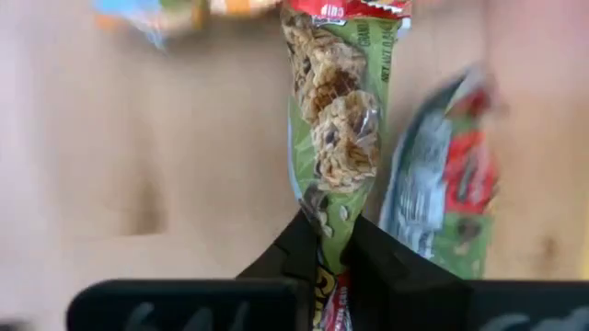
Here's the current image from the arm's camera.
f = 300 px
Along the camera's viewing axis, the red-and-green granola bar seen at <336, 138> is 8 centimeters out.
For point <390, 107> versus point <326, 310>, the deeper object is point <390, 107>.
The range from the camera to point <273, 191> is 13 centimeters.
